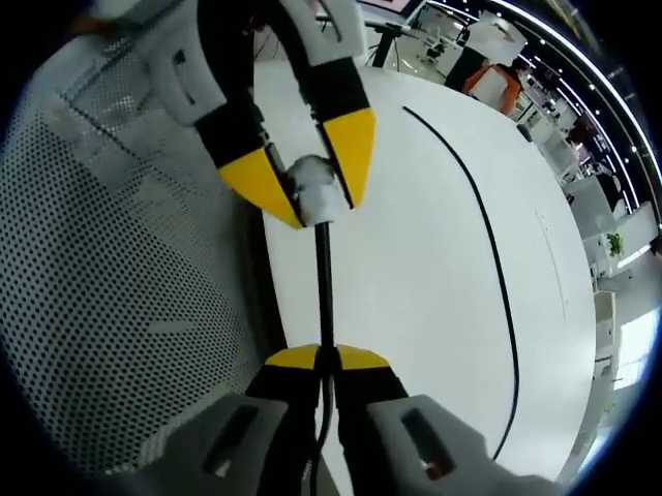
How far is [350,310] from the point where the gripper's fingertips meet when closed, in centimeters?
6.3

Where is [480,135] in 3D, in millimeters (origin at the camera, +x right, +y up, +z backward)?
(357, 276, -382)

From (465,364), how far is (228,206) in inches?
12.24

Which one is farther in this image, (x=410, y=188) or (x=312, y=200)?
(x=410, y=188)

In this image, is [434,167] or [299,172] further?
[434,167]

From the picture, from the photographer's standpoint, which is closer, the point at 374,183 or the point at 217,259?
the point at 217,259

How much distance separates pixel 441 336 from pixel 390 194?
0.549 ft

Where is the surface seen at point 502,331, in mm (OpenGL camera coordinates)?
(230, -109, -214)

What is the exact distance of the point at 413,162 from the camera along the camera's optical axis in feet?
0.90

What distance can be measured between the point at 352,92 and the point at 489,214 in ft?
1.07

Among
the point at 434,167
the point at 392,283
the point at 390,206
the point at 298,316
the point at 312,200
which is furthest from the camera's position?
the point at 434,167

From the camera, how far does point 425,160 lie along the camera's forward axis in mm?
282

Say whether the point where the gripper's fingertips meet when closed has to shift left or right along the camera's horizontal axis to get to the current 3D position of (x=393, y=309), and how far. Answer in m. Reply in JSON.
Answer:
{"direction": "right", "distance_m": 0.054}

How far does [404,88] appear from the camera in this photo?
0.37 m

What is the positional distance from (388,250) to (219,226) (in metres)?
0.17

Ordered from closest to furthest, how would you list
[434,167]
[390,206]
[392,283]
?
[392,283], [390,206], [434,167]

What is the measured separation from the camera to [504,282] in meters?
0.24

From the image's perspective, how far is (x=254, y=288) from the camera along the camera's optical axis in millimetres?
183

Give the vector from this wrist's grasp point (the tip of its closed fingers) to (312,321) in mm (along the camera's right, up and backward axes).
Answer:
(-20, 2, -51)

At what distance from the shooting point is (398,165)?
0.863 ft

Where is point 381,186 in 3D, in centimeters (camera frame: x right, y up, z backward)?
(5.7, 7.5, -24.3)

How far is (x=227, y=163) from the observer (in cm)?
7.3

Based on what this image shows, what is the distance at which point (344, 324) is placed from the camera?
0.18 meters

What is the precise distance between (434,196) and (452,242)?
65mm

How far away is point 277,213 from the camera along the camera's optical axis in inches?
3.64

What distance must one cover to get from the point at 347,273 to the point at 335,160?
0.421 feet

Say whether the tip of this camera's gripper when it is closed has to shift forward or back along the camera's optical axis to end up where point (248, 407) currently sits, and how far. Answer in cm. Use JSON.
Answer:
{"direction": "back", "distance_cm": 7.8}
